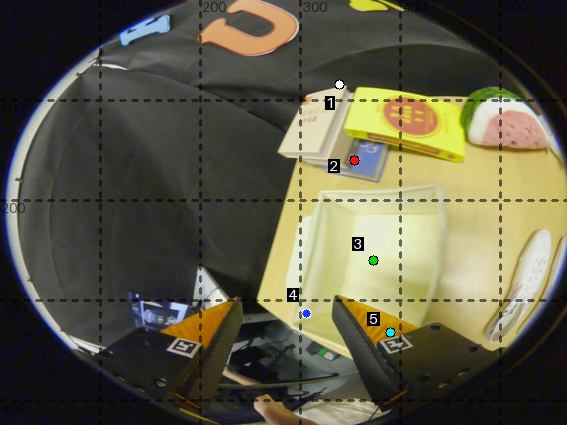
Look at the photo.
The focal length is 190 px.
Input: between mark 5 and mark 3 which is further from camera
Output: mark 3
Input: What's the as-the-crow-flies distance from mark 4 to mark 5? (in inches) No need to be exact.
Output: 10
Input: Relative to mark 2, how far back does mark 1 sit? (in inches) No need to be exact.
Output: 3
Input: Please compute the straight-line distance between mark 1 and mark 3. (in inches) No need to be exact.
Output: 25
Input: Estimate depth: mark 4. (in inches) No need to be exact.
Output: 11
